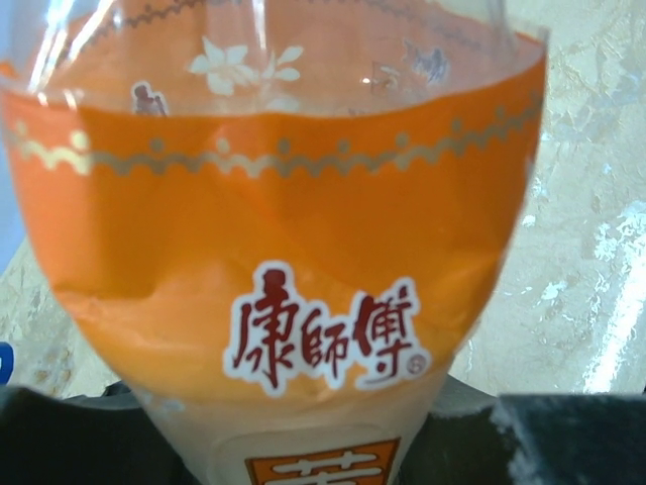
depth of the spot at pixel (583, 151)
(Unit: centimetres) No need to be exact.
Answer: 32
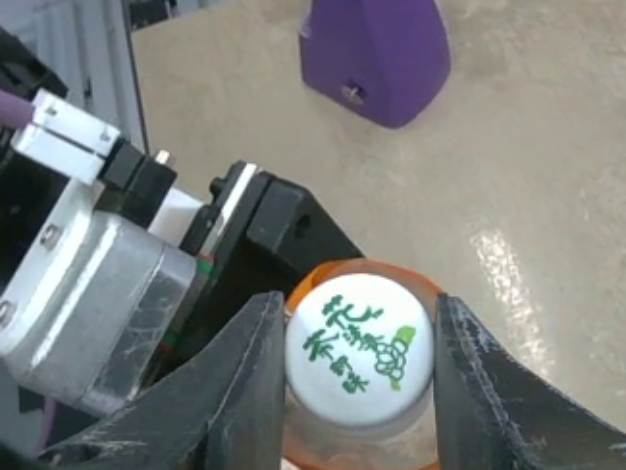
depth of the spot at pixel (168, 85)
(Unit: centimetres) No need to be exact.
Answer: 70
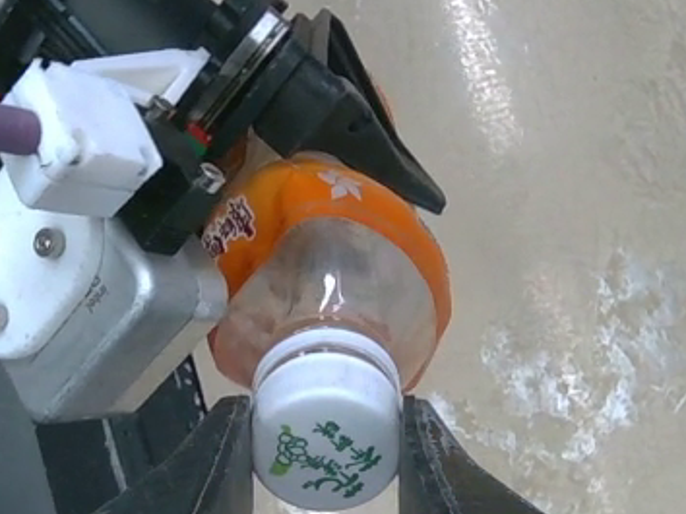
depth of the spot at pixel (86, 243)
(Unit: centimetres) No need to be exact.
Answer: 13
